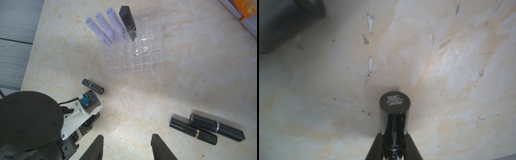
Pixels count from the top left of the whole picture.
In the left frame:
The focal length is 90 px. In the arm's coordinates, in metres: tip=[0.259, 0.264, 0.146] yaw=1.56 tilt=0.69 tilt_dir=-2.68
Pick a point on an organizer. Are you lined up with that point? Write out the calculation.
Organizer: at (139, 57)
Going straight down, the gripper lands at: (147, 115)
Error right in the picture ≈ -0.016 m
Error up in the picture ≈ 0.137 m
Picture right, in the arm's axes = (cos(yaw), sin(yaw)) = (cos(1.56), sin(1.56)) = (0.011, 1.000)
Picture up, in the arm's axes = (-sin(yaw), cos(yaw)) = (-1.000, 0.011)
Move = error right × picture right + error up × picture up = -0.016 × (0.011, 1.000) + 0.137 × (-1.000, 0.011) = (-0.137, -0.014) m
Goal = tip + move = (0.259, 0.264) + (-0.137, -0.014) = (0.122, 0.250) m
Distance to move = √((-0.137)² + (-0.014)²) = 0.138 m
Lined up (within 0.02 m)? 0.138 ≥ 0.02, so no
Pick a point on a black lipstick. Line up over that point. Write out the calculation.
Black lipstick: at (128, 23)
Going straight down, the gripper lands at: (147, 115)
Error right in the picture ≈ -0.019 m
Error up in the picture ≈ 0.173 m
Picture right, in the arm's axes = (cos(yaw), sin(yaw)) = (cos(1.56), sin(1.56)) = (0.011, 1.000)
Picture up, in the arm's axes = (-sin(yaw), cos(yaw)) = (-1.000, 0.011)
Move = error right × picture right + error up × picture up = -0.019 × (0.011, 1.000) + 0.173 × (-1.000, 0.011) = (-0.173, -0.017) m
Goal = tip + move = (0.259, 0.264) + (-0.173, -0.017) = (0.086, 0.247) m
Distance to move = √((-0.173)² + (-0.017)²) = 0.174 m
Lined up to begin with (within 0.02 m)? 0.174 ≥ 0.02, so no
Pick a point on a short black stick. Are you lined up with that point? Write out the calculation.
Short black stick: at (93, 86)
Going straight down, the gripper lands at: (147, 115)
Error right in the picture ≈ -0.148 m
Error up in the picture ≈ 0.068 m
Picture right, in the arm's axes = (cos(yaw), sin(yaw)) = (cos(1.56), sin(1.56)) = (0.011, 1.000)
Picture up, in the arm's axes = (-sin(yaw), cos(yaw)) = (-1.000, 0.011)
Move = error right × picture right + error up × picture up = -0.148 × (0.011, 1.000) + 0.068 × (-1.000, 0.011) = (-0.070, -0.147) m
Goal = tip + move = (0.259, 0.264) + (-0.070, -0.147) = (0.189, 0.117) m
Distance to move = √((-0.070)² + (-0.147)²) = 0.163 m
Lined up (within 0.02 m)? 0.163 ≥ 0.02, so no
